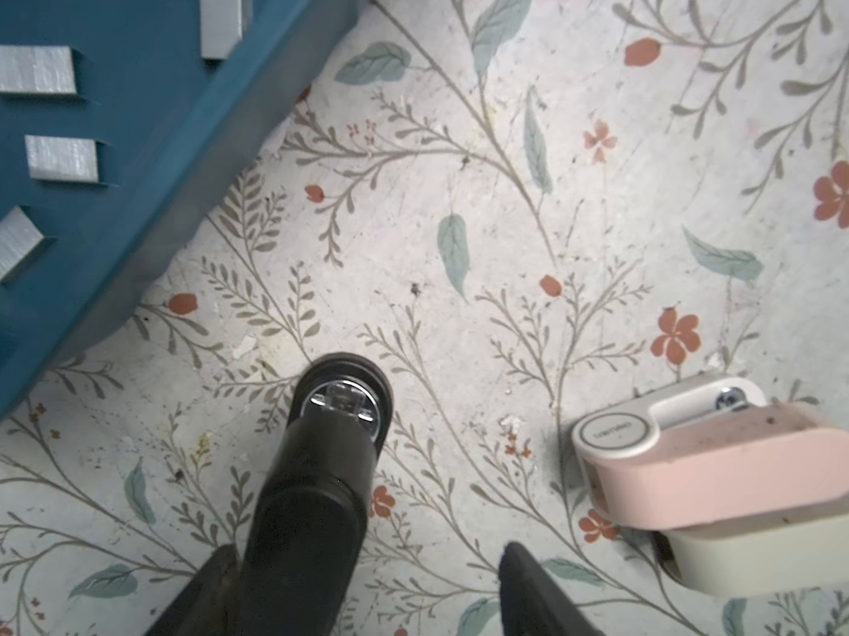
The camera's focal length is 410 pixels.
Taking image rows numbered from the top, is the row of the cream stapler near <808, 557> minus the row of the small pink stapler near <691, 457> positive or negative? Answer: positive
After a horizontal flip of this photo, the small pink stapler near <691, 457> would be on which side of the gripper: right or left? Answer: left
Which image half, left or right, should the arm drop a lid in so it is on the other side from the small pink stapler near <691, 457>? Answer: left
